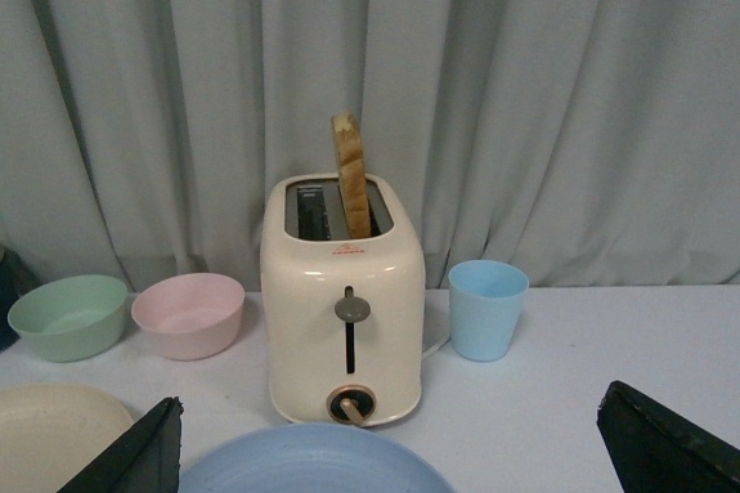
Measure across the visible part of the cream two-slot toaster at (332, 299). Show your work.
Actual size ≈ 12.3 cm
Endpoints: (263, 299), (424, 299)
Size in pixels = 424 - 263 = 161 px
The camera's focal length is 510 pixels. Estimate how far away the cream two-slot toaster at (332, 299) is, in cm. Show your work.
Distance from the camera = focal length × actual size / size in pixels = 510 × 12.3 / 161 = 39.0 cm
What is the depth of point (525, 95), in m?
0.49
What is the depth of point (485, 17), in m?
0.47
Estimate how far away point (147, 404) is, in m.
0.48
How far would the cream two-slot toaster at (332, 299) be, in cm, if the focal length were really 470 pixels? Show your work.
Distance from the camera = focal length × actual size / size in pixels = 470 × 12.3 / 161 = 35.9 cm
